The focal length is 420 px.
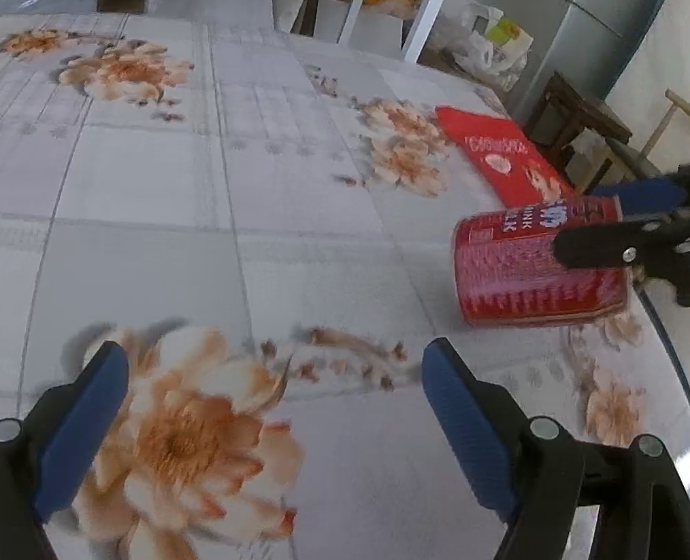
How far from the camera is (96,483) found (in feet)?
0.378

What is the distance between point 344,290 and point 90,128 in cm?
19.6

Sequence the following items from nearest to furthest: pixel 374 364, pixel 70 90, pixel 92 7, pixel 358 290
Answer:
pixel 374 364, pixel 358 290, pixel 70 90, pixel 92 7

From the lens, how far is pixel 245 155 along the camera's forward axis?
26.3 cm

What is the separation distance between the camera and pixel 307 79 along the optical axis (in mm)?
376

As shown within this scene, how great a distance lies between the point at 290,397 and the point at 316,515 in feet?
0.169

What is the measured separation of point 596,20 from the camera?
1.348 meters

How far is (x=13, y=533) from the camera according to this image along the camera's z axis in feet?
0.132

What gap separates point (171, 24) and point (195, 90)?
0.174m

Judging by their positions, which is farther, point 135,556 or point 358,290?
point 358,290

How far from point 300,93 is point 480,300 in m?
0.259

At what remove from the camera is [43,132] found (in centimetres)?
20.7

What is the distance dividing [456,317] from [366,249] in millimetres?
67

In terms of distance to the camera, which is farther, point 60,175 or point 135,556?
point 60,175

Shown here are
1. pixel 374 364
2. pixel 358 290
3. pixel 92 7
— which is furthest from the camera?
pixel 92 7

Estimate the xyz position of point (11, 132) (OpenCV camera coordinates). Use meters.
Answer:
(-0.215, -0.093, 0.196)

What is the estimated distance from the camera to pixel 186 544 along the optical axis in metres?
0.116

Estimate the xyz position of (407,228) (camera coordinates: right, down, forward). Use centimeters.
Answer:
(4.1, -3.3, 27.3)

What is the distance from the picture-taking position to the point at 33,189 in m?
0.178

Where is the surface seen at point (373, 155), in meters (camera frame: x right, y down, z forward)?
(0.024, -0.097, 0.319)

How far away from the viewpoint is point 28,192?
175 millimetres

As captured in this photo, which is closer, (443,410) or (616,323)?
(443,410)

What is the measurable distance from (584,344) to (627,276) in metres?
0.136
